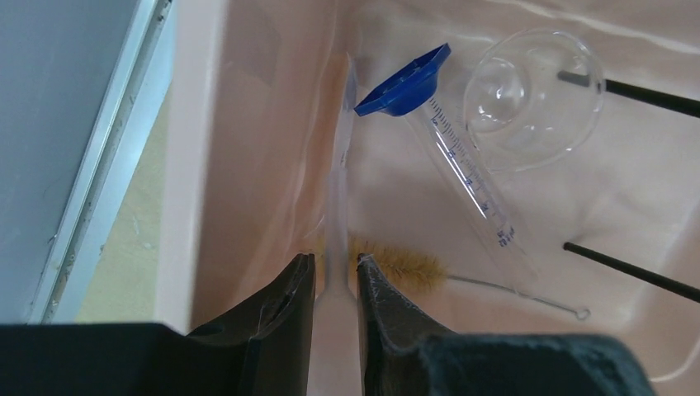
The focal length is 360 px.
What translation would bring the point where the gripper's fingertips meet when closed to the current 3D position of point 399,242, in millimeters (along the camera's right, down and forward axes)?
(37, 3, 93)

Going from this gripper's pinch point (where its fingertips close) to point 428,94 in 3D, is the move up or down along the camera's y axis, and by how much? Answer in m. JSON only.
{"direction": "up", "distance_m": 0.078}

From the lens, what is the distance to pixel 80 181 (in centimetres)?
26.7

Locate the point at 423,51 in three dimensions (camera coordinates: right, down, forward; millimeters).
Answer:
(40, -87, 205)

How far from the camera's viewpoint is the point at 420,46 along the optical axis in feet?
0.671

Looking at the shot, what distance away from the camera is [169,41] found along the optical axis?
0.232 metres

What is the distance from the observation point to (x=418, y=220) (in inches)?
9.33

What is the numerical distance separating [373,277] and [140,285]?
244mm

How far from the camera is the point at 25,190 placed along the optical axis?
252mm

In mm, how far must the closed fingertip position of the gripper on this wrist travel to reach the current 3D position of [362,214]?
92

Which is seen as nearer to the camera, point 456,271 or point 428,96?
point 428,96

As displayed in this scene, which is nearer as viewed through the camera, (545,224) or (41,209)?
(545,224)

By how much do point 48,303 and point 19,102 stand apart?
18.3 cm

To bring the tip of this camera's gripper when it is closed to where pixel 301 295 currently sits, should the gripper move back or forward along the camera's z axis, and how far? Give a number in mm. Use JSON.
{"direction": "back", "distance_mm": 40}

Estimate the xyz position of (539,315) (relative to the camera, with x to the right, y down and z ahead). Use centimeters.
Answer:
(13.4, 8.3, 25.6)

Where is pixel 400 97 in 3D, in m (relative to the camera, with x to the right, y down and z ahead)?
(0.022, -0.049, 0.169)

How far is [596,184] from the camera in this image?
223 millimetres

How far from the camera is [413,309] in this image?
0.087m

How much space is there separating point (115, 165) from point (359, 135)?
0.594 ft

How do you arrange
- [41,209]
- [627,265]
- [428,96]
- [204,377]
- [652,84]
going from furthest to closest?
[41,209] > [627,265] > [652,84] > [428,96] > [204,377]

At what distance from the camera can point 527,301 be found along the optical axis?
0.252 m

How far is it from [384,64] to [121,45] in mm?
184

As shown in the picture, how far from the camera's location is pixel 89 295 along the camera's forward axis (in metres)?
0.284

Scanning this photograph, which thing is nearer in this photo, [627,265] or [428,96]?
[428,96]

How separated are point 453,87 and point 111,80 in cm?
23.5

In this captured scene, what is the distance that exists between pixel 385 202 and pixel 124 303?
8.95 inches

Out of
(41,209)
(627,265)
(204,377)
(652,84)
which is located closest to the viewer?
(204,377)
